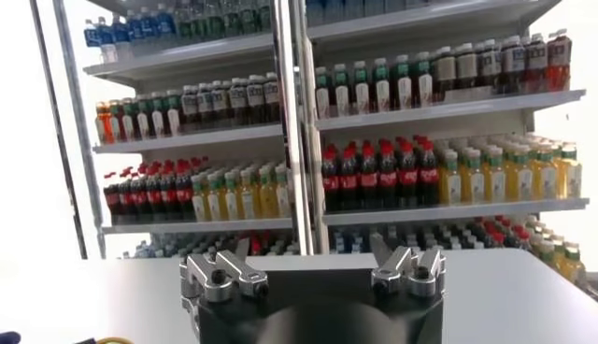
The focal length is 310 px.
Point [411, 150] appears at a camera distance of 110.6 centimeters.
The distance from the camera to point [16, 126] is 214.5 centimeters.
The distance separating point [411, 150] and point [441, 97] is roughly 21.3 centimeters.
